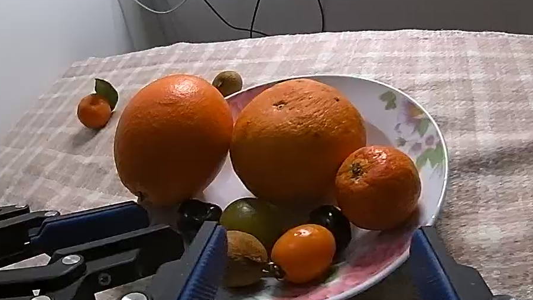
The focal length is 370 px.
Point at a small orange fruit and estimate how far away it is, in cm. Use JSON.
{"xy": [305, 251], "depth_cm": 14.7}
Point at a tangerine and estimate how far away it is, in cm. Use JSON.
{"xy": [291, 139], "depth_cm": 17.5}
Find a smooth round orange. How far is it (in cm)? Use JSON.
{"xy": [173, 131], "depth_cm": 17.0}
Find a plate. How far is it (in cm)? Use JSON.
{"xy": [396, 120], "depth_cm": 22.1}
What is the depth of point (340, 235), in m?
0.169
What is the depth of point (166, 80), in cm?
18.8
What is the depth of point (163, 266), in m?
0.092
